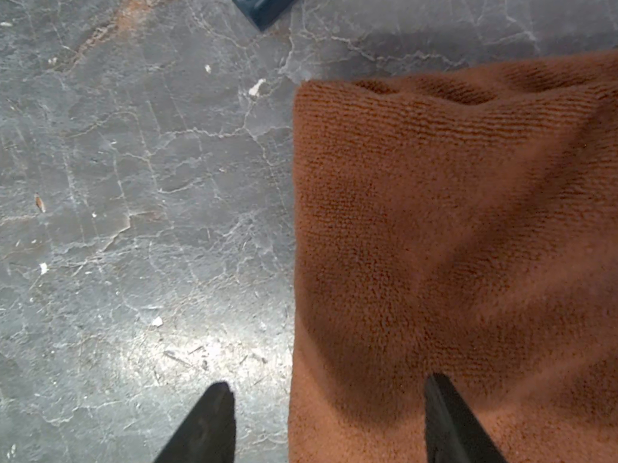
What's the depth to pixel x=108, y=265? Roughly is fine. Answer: 7 inches.
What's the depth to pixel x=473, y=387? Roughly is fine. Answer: 5 inches.
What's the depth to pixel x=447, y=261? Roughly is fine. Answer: 5 inches.
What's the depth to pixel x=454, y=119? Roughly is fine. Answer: 4 inches.
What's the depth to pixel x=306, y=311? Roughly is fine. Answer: 5 inches.
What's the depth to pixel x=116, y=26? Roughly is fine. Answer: 6 inches.
